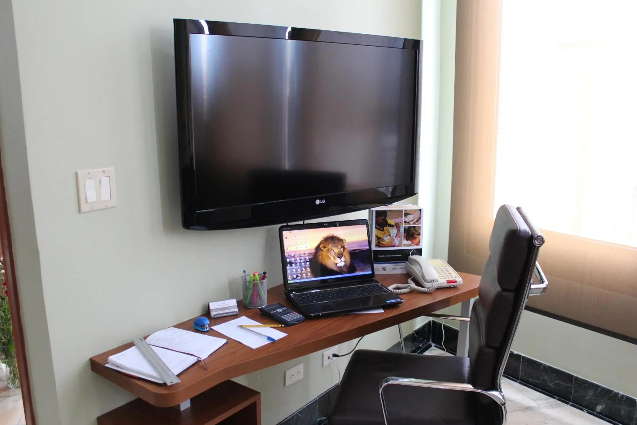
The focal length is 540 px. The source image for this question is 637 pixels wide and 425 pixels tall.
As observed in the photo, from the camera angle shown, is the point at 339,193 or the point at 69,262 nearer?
the point at 69,262

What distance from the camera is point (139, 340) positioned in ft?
5.40

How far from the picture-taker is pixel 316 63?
1.96 meters

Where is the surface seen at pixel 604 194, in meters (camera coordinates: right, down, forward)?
(1.27, -0.08, 2.40)

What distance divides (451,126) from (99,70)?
1.93m

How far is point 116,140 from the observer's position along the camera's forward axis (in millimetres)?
1593

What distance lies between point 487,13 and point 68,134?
2062 millimetres

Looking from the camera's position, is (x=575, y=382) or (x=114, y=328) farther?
(x=575, y=382)

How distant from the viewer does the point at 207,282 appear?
1933 millimetres

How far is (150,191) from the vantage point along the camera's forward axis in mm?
1705

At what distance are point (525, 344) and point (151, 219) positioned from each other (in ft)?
6.78

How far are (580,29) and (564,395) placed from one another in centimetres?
174

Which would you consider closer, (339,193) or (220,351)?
(220,351)

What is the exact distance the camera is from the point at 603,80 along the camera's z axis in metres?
2.33

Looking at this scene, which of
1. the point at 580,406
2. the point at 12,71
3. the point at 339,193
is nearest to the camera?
the point at 12,71

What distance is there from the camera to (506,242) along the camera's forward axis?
1499 millimetres

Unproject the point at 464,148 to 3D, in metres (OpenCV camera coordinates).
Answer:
(0.77, -0.34, 2.86)

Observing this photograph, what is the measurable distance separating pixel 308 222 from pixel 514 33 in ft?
4.42

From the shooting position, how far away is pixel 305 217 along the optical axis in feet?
6.73

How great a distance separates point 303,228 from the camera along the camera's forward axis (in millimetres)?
2102

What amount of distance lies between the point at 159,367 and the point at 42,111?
75cm

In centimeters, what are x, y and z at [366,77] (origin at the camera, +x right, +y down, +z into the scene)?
(19, -53, 214)

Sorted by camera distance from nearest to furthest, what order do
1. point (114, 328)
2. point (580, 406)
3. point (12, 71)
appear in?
point (12, 71), point (114, 328), point (580, 406)
